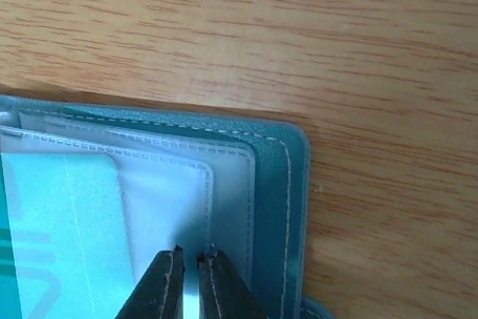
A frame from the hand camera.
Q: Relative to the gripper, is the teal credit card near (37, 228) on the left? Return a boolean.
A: true
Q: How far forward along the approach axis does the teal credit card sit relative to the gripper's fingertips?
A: 11 mm
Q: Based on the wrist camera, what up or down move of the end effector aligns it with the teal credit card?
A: up: 3 mm
